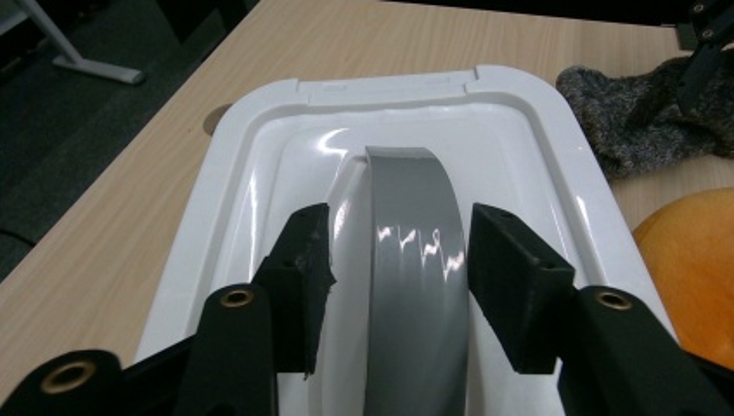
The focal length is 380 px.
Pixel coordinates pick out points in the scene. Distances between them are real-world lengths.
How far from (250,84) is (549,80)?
0.317m

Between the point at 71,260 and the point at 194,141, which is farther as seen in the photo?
the point at 194,141

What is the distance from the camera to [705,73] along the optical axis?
243mm

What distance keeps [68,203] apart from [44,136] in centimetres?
43.8

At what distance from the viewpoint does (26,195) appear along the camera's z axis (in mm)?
1312

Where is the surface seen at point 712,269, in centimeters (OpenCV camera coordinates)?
(15.4, 2.7, 16.7)

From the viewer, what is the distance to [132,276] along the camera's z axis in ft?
0.969

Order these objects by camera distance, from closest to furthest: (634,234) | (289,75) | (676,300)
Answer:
(676,300), (634,234), (289,75)

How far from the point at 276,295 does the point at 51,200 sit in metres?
1.620

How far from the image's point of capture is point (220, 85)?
16.66 inches

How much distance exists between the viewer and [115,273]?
299mm

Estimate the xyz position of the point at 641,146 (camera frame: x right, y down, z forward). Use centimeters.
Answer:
(20.3, -4.6, 27.6)

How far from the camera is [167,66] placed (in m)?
1.664

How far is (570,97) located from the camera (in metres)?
0.317

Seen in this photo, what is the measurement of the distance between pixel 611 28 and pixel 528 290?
1.533 ft

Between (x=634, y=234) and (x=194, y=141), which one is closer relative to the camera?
(x=634, y=234)

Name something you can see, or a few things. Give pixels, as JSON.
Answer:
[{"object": "white box lid", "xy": [260, 174]}]

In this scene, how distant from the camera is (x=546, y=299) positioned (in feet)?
0.241
